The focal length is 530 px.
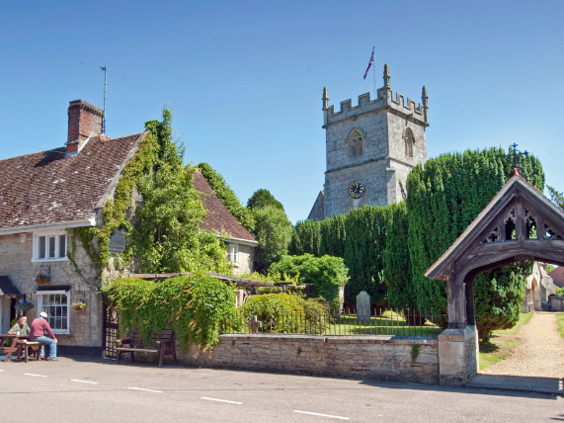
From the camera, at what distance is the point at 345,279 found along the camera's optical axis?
86.2 feet

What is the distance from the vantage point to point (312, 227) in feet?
107

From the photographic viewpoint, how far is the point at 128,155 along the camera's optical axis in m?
19.7

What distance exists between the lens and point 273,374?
43.3 ft

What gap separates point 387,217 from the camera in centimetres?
2944

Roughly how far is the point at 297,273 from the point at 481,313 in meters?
11.1

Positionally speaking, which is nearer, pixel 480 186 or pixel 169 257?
pixel 480 186

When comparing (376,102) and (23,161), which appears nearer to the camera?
(23,161)

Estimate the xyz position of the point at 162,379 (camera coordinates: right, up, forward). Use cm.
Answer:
(-280, -392, 1225)

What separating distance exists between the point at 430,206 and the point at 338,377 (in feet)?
23.7

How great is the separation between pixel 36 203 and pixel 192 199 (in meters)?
6.10

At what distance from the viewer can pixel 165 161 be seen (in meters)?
21.0

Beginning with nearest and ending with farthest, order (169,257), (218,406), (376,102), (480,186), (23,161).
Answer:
(218,406)
(480,186)
(169,257)
(23,161)
(376,102)

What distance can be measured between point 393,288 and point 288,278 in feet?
15.8

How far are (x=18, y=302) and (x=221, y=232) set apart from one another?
893 cm

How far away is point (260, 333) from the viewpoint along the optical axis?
14319 mm

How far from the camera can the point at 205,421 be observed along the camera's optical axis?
7.86 metres

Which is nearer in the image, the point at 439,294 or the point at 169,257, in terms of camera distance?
the point at 439,294

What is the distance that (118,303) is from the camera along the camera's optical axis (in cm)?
1656

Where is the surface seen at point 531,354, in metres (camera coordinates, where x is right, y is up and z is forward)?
(7.55, -4.33, 16.58)

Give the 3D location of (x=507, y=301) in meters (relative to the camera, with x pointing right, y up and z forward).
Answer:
(6.53, -2.63, 15.86)

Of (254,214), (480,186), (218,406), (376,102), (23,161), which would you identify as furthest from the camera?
(376,102)

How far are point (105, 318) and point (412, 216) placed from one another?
427 inches
